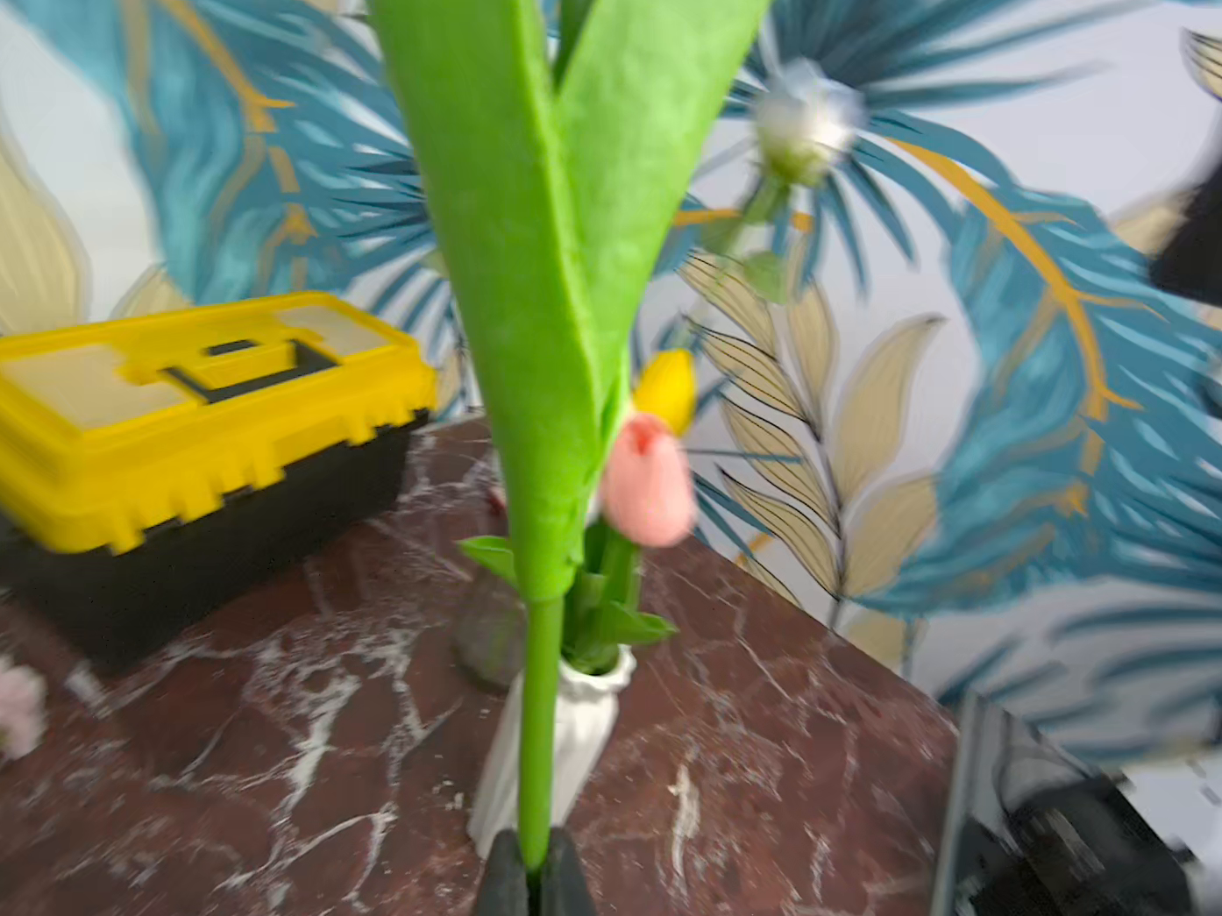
Estimate the white tulip seen at (x=810, y=112)'s real width, not how big it looks in the image. approximately 7 centimeters
What distance separates the white tulip seen at (x=810, y=112) from the white vase seen at (x=588, y=707)? approximately 40 centimeters
What's the z-distance of the stem seen at (x=547, y=609) from the camera? approximately 8 centimeters
Estimate the distance between the camera and the white tulip seen at (x=810, y=112). approximately 40 centimeters
